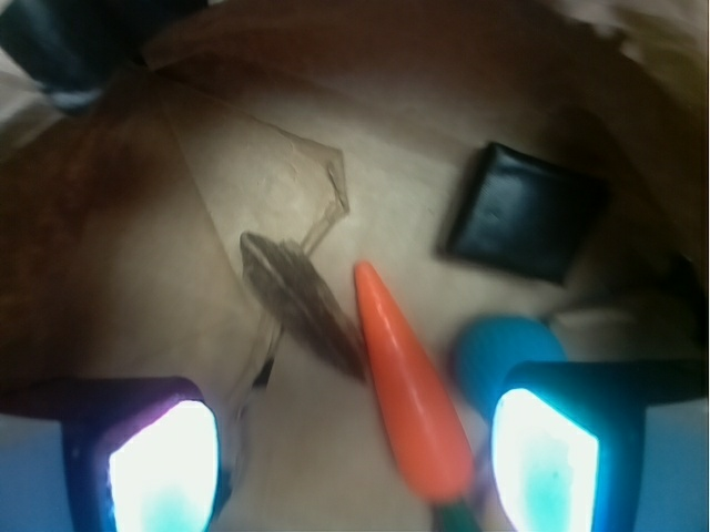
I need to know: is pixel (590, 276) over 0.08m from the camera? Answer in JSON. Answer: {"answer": true}
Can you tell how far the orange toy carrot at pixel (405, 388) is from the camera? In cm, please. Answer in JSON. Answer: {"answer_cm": 14.1}
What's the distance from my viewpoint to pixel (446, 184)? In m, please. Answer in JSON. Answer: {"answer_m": 0.153}
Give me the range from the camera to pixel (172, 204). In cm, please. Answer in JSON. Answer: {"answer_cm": 15.0}
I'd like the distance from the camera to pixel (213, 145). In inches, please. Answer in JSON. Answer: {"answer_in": 5.9}
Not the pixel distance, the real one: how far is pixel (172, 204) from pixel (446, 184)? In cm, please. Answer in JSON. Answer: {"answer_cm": 11.5}
